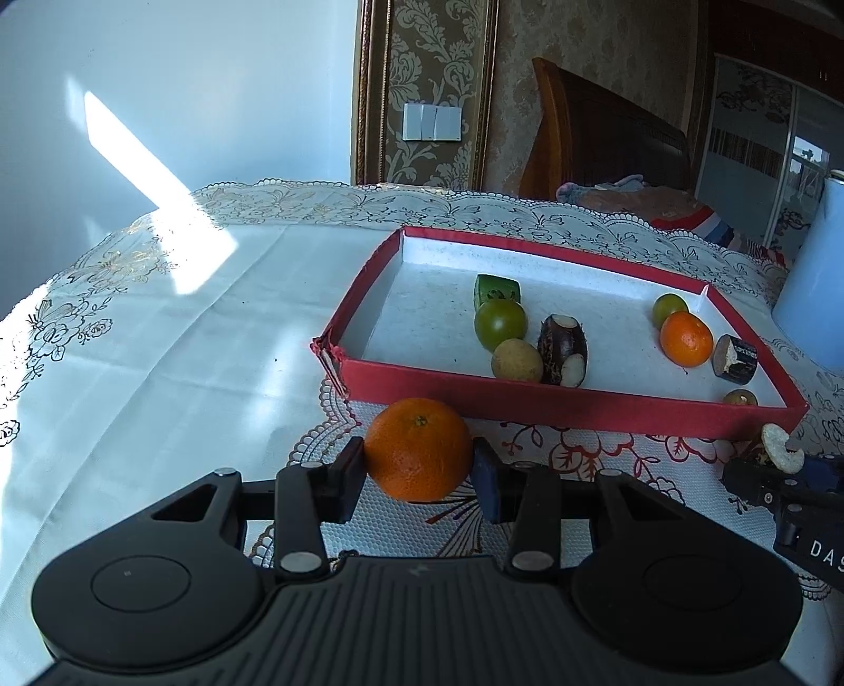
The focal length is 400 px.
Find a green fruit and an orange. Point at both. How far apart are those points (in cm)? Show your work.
Green fruit: pixel (499, 320), depth: about 23.2 cm
Orange: pixel (417, 446), depth: about 13.2 cm
Difference in the image plane: about 7.0 cm
Depth difference = 23.2 - 13.2 = 10.0 cm
Total distance = sqrt(difference in the image plane^2 + depth difference^2) = sqrt(7.0^2 + 10.0^2) = 12.2 cm
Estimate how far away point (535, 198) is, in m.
1.150
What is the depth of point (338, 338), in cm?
20.8
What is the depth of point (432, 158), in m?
0.875
